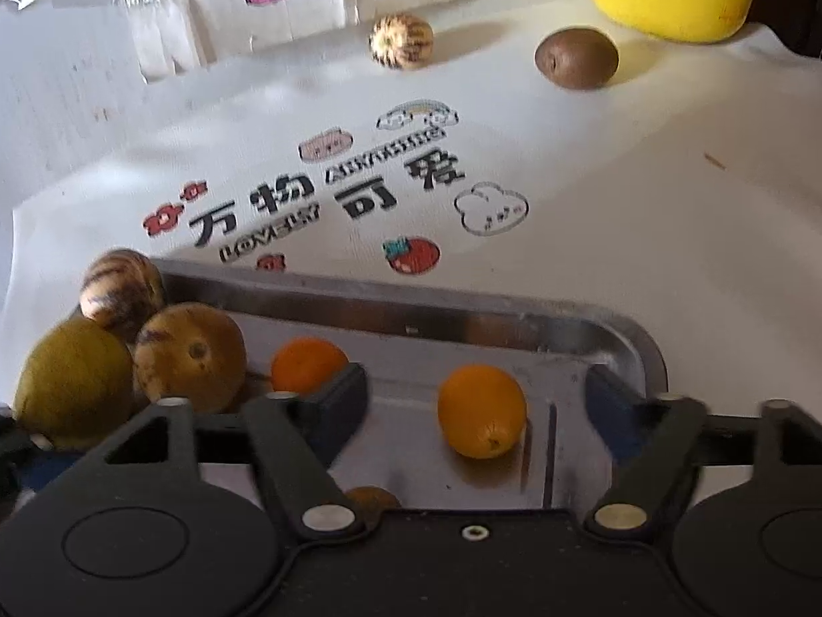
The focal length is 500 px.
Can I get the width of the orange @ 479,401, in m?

Somewhere near 0.032 m.

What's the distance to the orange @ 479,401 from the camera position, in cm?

I'd estimate 17.0 cm.

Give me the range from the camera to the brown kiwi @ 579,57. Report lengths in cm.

34.1 cm or so.

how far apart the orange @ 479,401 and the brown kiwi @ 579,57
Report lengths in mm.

Best guess: 271 mm.

